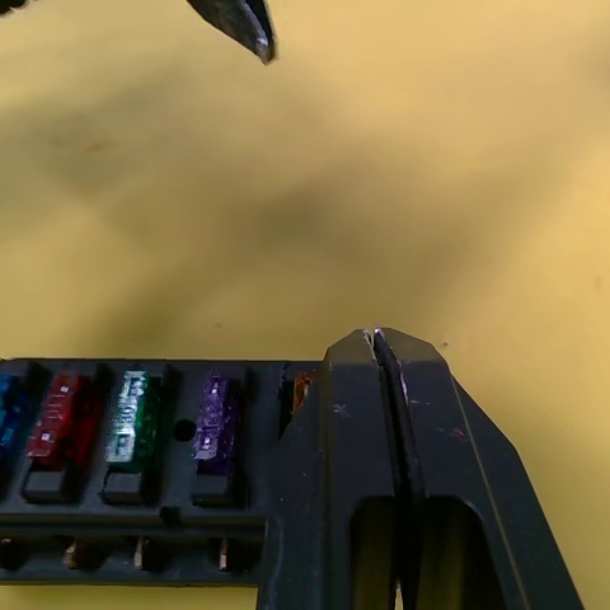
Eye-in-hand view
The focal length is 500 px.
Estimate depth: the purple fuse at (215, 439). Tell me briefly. Seen from the camera, the purple fuse at (215, 439) lies at a depth of 0.095 m.
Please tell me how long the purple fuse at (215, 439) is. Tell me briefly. The estimated length of the purple fuse at (215, 439) is 0.020 m.
